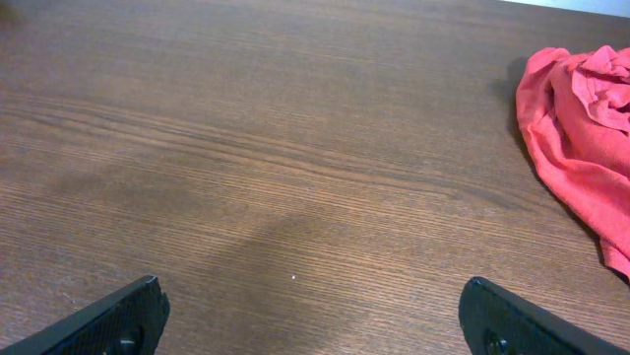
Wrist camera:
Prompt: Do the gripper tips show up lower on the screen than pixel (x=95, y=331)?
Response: no

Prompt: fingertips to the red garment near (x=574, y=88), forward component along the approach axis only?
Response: approximately 20.7 centimetres

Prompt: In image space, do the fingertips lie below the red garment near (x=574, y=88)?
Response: yes

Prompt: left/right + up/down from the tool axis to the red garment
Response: 22.3 centimetres to the right, 2.7 centimetres up

